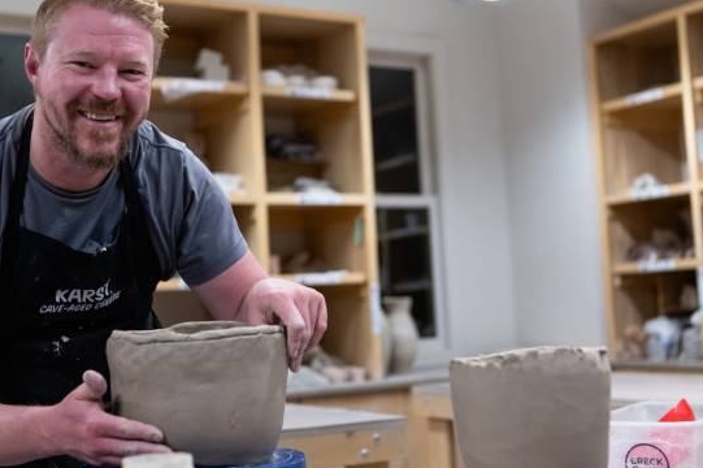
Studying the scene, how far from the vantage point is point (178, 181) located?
1769 mm

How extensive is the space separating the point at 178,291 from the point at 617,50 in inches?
94.8

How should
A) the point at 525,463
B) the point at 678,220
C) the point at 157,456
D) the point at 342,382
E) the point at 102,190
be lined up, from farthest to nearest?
1. the point at 678,220
2. the point at 342,382
3. the point at 102,190
4. the point at 525,463
5. the point at 157,456

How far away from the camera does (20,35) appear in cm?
413

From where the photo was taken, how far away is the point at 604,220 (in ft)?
15.3

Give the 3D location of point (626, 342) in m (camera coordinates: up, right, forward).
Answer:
(-0.49, 1.26, 4.55)

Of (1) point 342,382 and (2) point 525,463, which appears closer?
(2) point 525,463

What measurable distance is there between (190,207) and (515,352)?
0.76 meters

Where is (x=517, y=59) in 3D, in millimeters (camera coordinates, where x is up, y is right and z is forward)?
(925, 880, 5256)

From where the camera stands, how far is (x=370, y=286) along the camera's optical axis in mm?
4281

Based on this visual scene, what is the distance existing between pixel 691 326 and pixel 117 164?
134 inches

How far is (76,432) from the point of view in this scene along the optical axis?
1164mm

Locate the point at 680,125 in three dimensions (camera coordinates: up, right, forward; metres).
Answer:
(0.54, 1.63, 4.94)

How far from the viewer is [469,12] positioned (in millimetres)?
5301

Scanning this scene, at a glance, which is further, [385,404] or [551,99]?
[551,99]

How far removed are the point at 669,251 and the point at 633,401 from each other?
2168mm

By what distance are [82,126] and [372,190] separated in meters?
2.90

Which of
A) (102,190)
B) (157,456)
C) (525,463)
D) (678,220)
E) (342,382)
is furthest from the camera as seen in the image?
(678,220)

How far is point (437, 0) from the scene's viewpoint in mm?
5182

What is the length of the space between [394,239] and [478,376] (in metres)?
3.81

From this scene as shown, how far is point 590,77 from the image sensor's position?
4760 mm

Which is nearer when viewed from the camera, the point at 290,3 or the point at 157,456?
the point at 157,456

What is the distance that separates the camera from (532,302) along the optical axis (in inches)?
205
